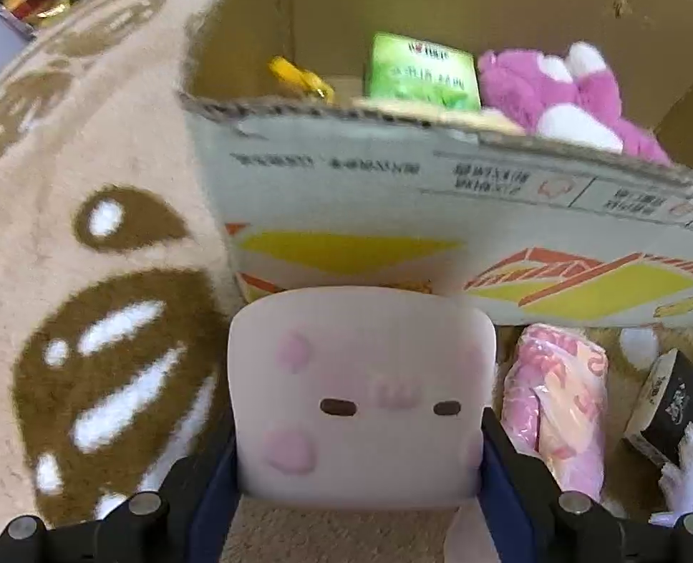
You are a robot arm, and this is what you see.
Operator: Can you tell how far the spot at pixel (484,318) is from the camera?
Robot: 0.11 meters.
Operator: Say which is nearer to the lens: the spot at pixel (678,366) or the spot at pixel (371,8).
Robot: The spot at pixel (678,366).
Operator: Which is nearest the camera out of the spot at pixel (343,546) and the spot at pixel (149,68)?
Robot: The spot at pixel (343,546).
